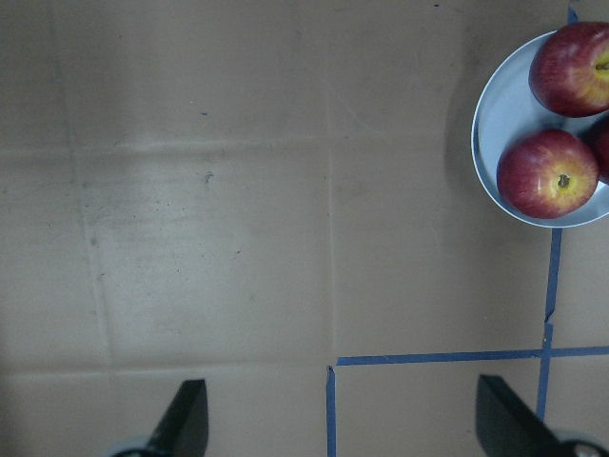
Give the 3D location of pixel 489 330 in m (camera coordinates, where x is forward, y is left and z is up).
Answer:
(0.474, -0.197, -0.108)

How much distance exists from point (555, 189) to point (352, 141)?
0.18 meters

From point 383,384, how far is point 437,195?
21.4 centimetres

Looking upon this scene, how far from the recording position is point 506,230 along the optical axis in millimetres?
450

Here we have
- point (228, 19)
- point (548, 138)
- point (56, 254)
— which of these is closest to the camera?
point (548, 138)

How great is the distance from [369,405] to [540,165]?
0.30m

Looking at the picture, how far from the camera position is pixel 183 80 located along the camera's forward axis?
419 millimetres

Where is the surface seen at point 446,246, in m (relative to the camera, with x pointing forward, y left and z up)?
(0.454, -0.145, -0.016)

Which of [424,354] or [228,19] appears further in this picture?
[424,354]

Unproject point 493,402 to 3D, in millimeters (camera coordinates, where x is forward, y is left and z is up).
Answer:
(132, -56, -51)

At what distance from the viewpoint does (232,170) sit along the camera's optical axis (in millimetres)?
437

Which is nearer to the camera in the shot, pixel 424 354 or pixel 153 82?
pixel 153 82

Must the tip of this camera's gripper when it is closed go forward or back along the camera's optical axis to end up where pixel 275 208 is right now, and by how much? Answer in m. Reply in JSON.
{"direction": "forward", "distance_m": 0.285}

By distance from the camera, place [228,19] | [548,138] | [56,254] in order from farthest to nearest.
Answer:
[56,254]
[228,19]
[548,138]

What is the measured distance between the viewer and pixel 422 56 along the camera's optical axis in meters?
0.41

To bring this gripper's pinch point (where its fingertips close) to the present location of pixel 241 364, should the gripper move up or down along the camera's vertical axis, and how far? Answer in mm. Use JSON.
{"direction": "down", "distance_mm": 88}

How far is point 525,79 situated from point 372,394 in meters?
0.36

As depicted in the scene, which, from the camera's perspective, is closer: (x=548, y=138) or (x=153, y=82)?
(x=548, y=138)

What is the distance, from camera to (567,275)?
1.513 ft

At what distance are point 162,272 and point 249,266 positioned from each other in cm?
9.1

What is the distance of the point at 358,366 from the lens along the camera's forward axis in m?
0.48

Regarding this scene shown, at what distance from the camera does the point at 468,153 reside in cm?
43.4

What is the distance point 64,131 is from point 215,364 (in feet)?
0.93

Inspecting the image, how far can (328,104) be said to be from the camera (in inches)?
16.69

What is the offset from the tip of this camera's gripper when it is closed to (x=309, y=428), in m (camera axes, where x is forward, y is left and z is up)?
(0.337, 0.008, -0.167)

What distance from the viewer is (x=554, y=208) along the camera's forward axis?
1.243 feet

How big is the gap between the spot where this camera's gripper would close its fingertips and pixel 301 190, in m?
0.30
